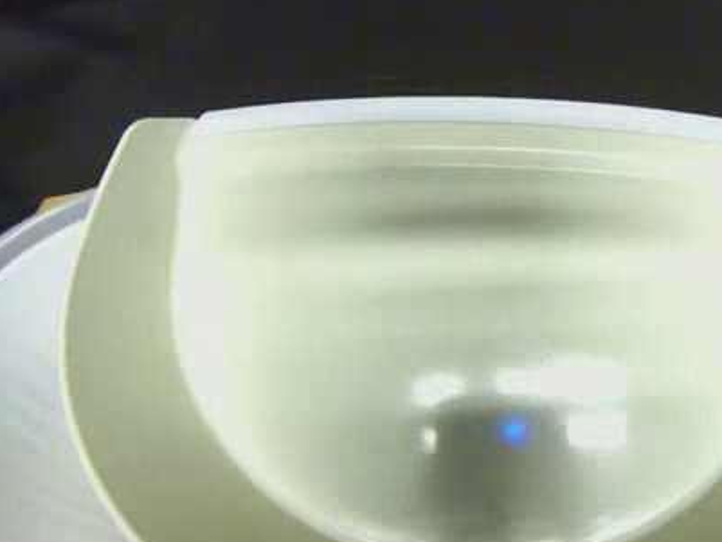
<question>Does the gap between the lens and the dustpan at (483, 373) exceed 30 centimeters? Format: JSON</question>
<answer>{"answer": false}</answer>
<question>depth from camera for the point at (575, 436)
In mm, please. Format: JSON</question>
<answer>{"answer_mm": 135}</answer>
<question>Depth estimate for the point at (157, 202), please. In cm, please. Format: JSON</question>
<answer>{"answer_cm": 16.5}</answer>
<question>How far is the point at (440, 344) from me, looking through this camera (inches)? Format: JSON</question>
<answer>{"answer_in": 6.0}</answer>
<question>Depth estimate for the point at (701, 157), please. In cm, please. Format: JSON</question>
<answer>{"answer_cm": 14.3}</answer>
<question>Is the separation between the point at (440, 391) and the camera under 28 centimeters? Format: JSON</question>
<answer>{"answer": true}</answer>
